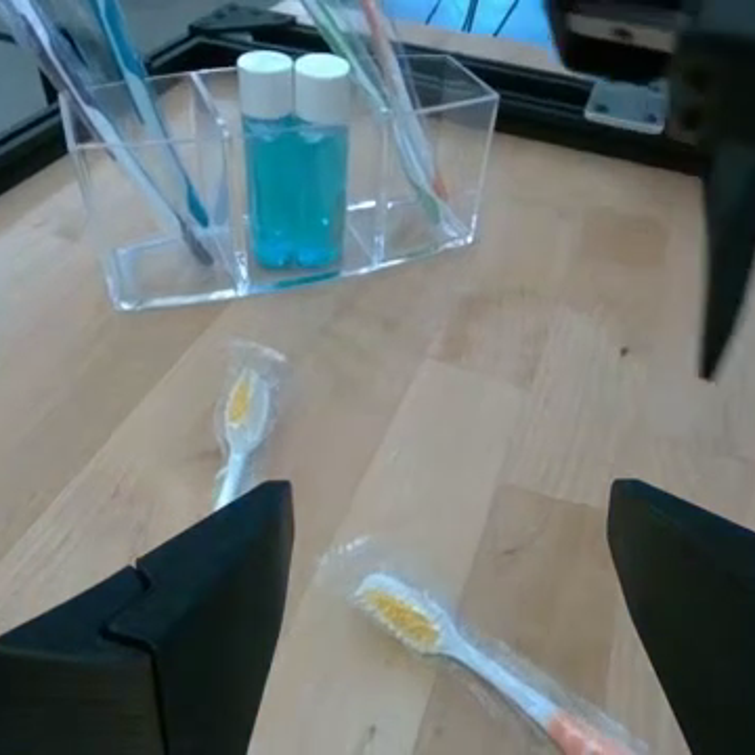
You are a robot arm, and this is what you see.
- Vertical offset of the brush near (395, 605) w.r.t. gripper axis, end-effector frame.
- Estimate: 7 cm down.
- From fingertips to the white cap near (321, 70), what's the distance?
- roughly 22 cm
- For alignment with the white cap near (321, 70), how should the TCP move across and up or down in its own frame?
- Go 4 cm left and 8 cm up.
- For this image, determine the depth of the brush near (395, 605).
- 20 cm, roughly.
